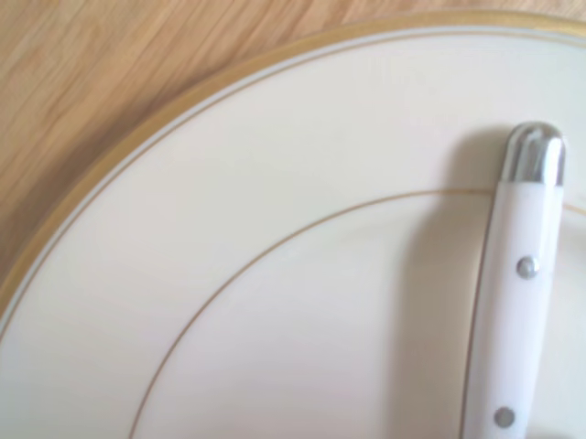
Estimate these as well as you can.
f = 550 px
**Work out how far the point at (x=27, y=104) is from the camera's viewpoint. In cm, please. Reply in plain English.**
In camera coordinates, the point at (x=27, y=104) has a depth of 15.5 centimetres.

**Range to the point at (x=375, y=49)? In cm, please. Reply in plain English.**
The point at (x=375, y=49) lies at roughly 12.9 centimetres from the camera.

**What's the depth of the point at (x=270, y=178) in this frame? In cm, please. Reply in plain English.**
From where the picture was taken, the point at (x=270, y=178) is about 13.4 centimetres away.

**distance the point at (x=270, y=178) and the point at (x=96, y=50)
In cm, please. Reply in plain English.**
The real-world distance between the point at (x=270, y=178) and the point at (x=96, y=50) is approximately 6.5 centimetres.

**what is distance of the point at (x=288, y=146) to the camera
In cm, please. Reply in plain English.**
The point at (x=288, y=146) sits 13.2 centimetres from the camera.

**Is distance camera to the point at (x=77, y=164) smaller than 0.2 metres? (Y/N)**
Y

